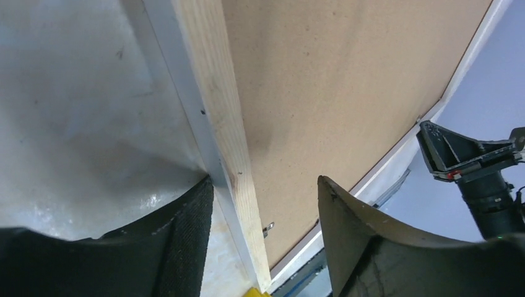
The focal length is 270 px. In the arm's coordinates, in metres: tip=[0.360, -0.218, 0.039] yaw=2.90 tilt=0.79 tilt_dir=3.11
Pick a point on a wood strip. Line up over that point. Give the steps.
Wood strip: at (188, 25)
Spot straight below the gripper: (250, 170)
Error right in the picture ≈ -0.025 m
Error up in the picture ≈ 0.086 m
Picture right, in the arm's axes = (cos(yaw), sin(yaw)) = (cos(2.90), sin(2.90)) = (-0.971, 0.239)
Picture up, in the arm's axes = (-sin(yaw), cos(yaw)) = (-0.239, -0.971)
Move = error right × picture right + error up × picture up = -0.025 × (-0.971, 0.239) + 0.086 × (-0.239, -0.971) = (0.004, -0.089) m
Goal = tip + move = (0.360, -0.218) + (0.004, -0.089) = (0.364, -0.307) m
Length of the move = √(0.004² + (-0.089)²) = 0.089 m
Lined up before moving (within 0.02 m)? 0.089 ≥ 0.02, so no
